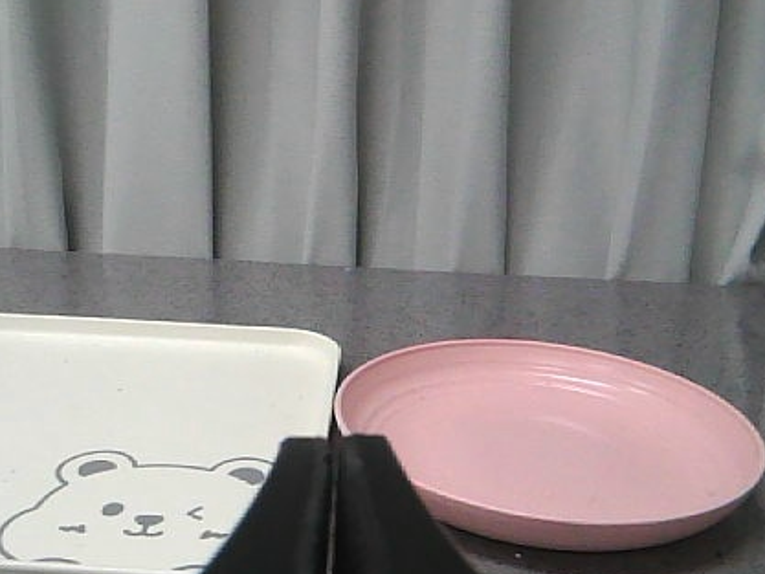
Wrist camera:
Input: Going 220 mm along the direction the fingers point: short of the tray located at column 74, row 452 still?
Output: Yes
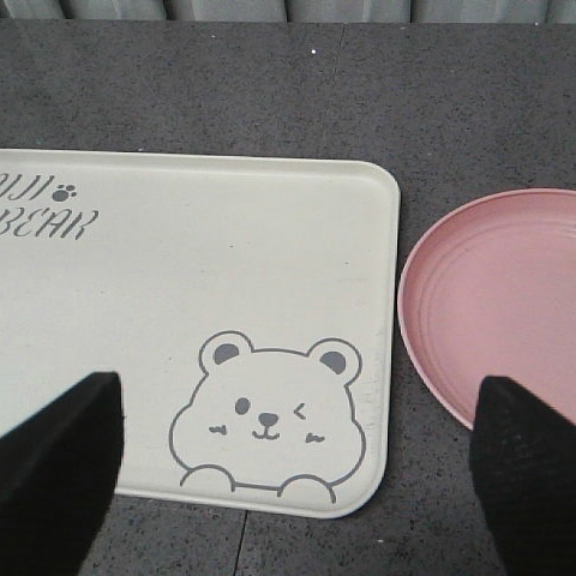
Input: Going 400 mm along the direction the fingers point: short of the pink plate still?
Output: No
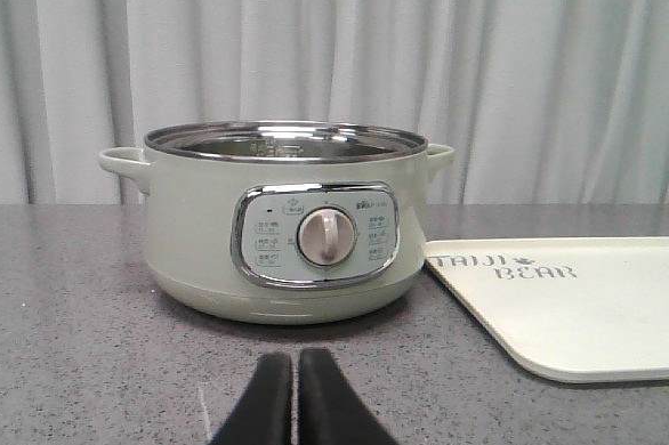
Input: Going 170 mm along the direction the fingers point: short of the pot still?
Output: Yes
